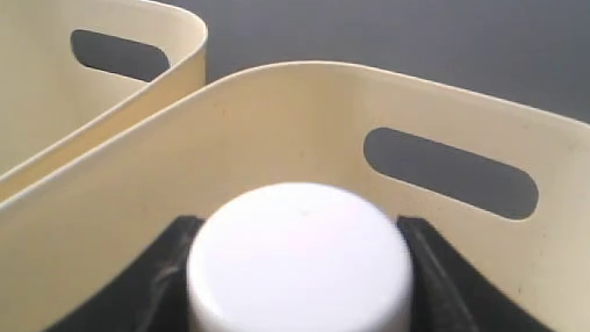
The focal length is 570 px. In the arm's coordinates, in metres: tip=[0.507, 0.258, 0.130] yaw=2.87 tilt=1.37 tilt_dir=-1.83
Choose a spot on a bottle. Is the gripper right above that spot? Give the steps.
Bottle: at (300, 289)
Spot straight below the gripper: (302, 256)
Offset right in the picture ~ 0.000 m
Offset up in the picture ~ -0.024 m
Picture right, in the arm's axes = (cos(yaw), sin(yaw)) = (cos(2.87), sin(2.87)) = (-0.963, 0.268)
Picture up, in the arm's axes = (-sin(yaw), cos(yaw)) = (-0.268, -0.963)
Move = offset right * picture right + offset up * picture up = 0.000 * (-0.963, 0.268) + (-0.024) * (-0.268, -0.963) = (0.006, 0.023) m
New position = tip + move = (0.507, 0.258) + (0.006, 0.023) = (0.513, 0.281) m
Distance to move = sqrt(0.006**2 + 0.023**2) = 0.024 m
Lined up (within 0.02 m)? 0.024 >= 0.02, so no
